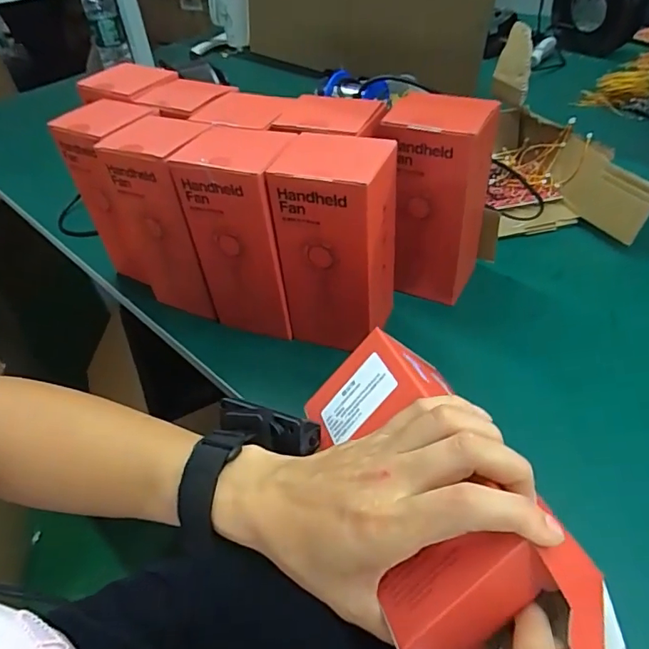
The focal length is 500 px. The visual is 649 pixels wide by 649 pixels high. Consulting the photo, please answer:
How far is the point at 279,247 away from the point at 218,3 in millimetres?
959

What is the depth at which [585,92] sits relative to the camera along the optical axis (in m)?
0.833

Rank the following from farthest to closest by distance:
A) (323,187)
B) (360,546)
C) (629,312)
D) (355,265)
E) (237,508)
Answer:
(629,312), (355,265), (323,187), (237,508), (360,546)

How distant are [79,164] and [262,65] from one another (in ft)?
2.552

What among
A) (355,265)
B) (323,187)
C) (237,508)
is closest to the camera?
(237,508)

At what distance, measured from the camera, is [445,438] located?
0.240 meters

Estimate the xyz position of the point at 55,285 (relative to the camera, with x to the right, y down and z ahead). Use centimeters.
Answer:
(-75.3, -10.9, 139.7)

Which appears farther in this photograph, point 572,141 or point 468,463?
point 572,141

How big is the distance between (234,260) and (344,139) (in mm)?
144

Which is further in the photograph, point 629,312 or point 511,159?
point 511,159

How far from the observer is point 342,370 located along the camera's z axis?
35.9 cm

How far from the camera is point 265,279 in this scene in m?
0.462

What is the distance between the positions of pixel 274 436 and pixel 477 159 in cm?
29.1

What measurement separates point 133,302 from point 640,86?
828 mm

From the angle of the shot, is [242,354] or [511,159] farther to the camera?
[511,159]

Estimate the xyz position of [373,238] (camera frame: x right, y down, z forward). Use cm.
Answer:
(3.9, -6.8, 39.7)

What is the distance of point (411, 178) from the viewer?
44.3 cm

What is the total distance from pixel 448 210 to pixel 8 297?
133.6cm

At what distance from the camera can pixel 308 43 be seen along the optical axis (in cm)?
121.2

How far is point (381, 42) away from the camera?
1.108m

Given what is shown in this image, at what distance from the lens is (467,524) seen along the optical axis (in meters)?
0.210

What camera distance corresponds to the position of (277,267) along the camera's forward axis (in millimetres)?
446

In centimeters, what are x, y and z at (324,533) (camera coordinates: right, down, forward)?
(0.0, 10.0, 23.9)
